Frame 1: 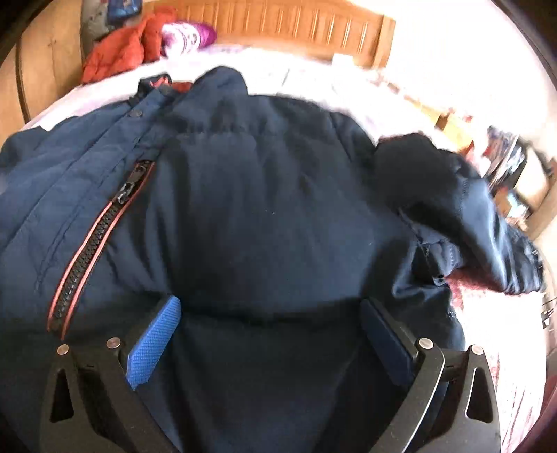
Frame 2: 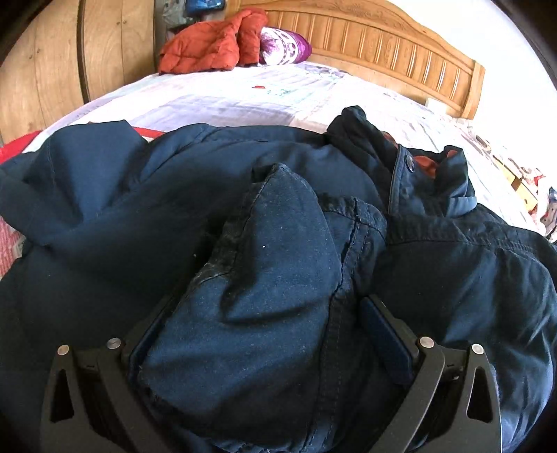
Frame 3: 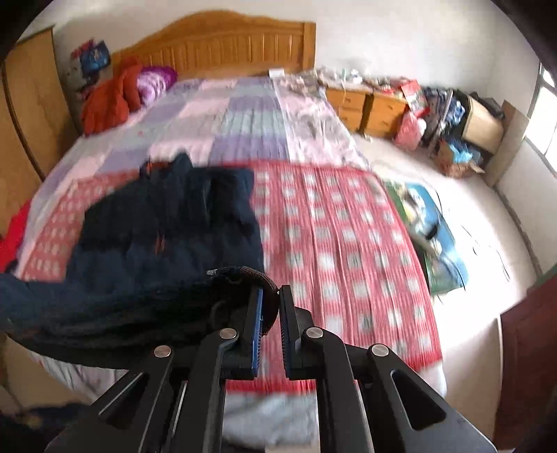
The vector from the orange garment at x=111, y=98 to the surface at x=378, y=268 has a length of 1953 mm.
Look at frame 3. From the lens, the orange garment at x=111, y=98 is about 1036 mm away.
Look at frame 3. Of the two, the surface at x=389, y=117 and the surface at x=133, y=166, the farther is the surface at x=389, y=117.
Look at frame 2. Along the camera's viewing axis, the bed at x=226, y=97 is 387 mm out.
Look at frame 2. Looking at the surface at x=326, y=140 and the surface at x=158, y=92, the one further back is the surface at x=158, y=92.
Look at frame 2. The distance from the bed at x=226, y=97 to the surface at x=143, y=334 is 466 mm.
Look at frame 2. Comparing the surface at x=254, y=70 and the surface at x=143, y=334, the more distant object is the surface at x=254, y=70.
